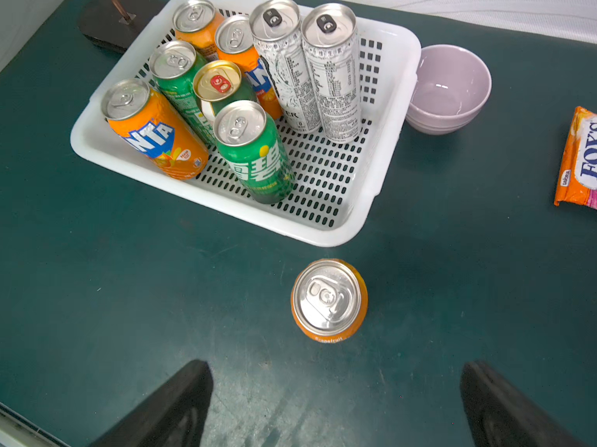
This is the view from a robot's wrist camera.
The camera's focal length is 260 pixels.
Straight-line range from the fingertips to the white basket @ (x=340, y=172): 30.7 cm.
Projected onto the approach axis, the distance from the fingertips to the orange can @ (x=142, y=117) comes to 24.2 cm.
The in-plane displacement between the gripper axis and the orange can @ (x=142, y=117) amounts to 20.8 cm left and 6.1 cm up.
